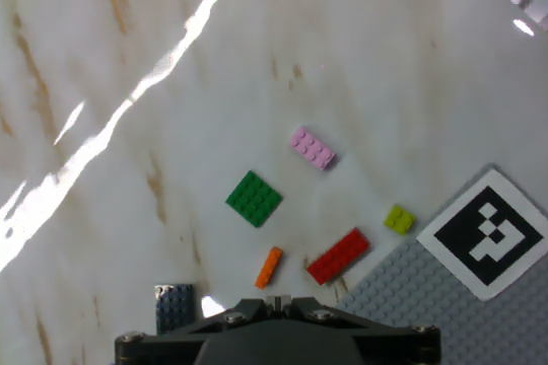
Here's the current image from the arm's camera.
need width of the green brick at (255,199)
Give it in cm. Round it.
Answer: 3 cm
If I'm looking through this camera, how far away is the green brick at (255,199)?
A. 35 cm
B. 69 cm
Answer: A. 35 cm
